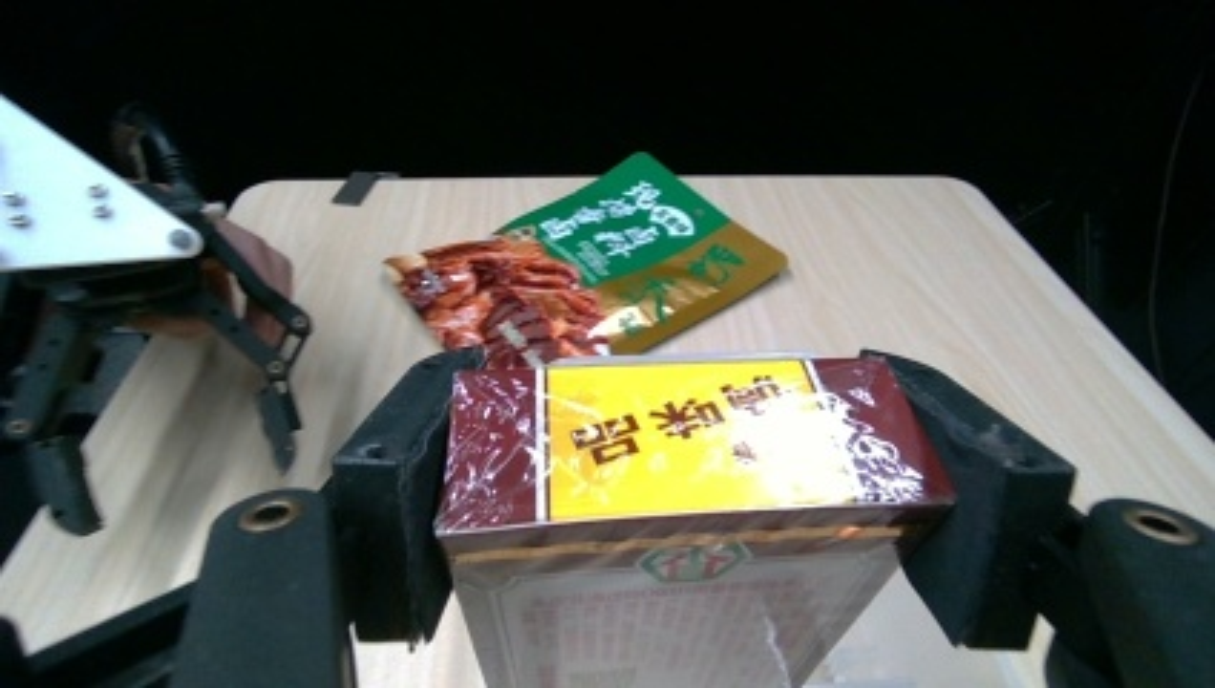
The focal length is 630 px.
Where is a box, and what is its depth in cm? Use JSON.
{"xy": [689, 505], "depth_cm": 7.0}
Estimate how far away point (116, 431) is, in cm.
32.0
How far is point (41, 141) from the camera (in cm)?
20.0
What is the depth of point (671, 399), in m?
0.08
